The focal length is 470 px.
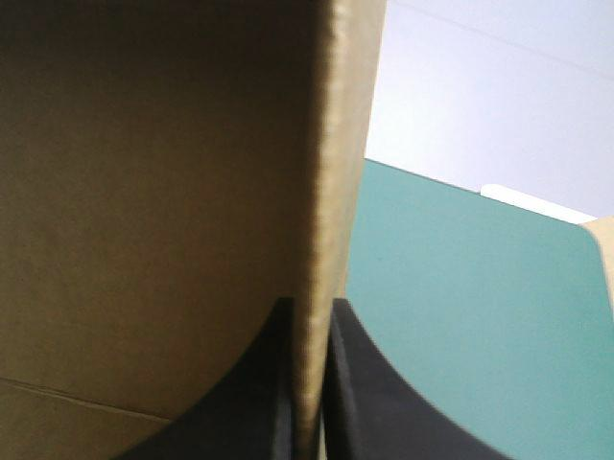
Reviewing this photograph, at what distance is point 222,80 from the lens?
154mm

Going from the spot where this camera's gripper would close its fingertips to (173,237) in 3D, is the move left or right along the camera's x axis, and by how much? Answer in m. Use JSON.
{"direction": "left", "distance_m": 0.049}

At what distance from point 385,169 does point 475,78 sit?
24.4cm

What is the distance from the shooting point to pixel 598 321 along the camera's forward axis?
1.892ft

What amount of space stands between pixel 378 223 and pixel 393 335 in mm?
133

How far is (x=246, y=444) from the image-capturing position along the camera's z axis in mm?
62

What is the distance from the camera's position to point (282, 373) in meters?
0.083

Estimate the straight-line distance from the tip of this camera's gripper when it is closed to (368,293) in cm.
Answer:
40.1

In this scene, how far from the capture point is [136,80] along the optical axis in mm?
157

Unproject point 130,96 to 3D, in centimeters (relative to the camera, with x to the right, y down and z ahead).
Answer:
(-5.8, -3.7, 15.9)

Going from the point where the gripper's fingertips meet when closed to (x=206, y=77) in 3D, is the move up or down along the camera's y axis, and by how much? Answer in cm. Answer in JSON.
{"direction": "up", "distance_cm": 7.5}

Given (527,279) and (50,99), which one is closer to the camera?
(50,99)

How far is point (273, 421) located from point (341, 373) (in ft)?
0.063

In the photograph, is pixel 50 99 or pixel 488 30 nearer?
pixel 50 99

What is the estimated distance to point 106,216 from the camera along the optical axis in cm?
17.0

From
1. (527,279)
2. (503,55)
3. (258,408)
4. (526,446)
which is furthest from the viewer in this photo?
(503,55)

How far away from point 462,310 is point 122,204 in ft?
1.486

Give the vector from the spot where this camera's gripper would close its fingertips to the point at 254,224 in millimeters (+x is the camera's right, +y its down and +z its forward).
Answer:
(-19, -26, 43)

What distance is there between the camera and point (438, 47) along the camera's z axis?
736 millimetres

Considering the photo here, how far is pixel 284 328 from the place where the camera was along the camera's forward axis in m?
0.100

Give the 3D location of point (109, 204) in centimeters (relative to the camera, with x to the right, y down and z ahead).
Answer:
(-6.9, -0.1, 16.9)

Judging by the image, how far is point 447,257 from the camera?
565 mm

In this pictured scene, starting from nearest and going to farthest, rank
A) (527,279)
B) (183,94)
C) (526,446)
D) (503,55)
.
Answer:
1. (183,94)
2. (526,446)
3. (527,279)
4. (503,55)

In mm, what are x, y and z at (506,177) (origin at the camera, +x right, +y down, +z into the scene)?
(272, -41, 649)

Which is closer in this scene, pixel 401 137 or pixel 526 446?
pixel 526 446

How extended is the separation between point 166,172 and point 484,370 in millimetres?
454

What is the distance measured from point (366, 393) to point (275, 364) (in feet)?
0.057
